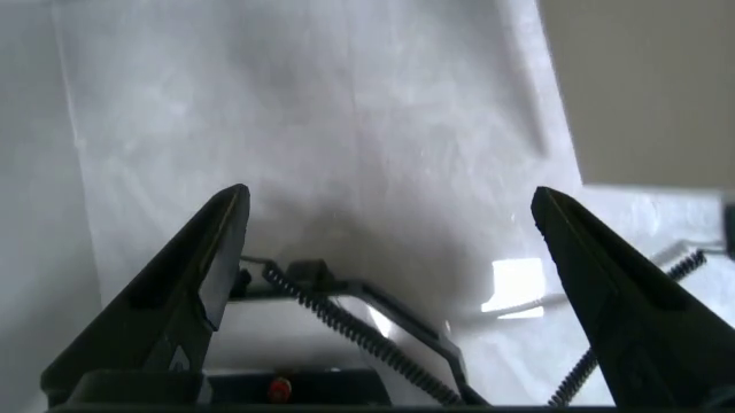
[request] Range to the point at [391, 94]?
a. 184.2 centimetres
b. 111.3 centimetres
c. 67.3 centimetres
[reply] c
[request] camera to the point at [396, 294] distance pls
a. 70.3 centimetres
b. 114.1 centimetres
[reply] a
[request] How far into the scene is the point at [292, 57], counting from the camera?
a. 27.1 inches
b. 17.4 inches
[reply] a
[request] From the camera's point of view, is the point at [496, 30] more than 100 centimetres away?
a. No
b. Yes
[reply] a
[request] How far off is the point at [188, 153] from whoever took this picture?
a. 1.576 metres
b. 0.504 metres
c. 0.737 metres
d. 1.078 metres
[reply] c
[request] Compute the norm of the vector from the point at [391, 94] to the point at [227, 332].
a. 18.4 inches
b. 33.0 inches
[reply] a
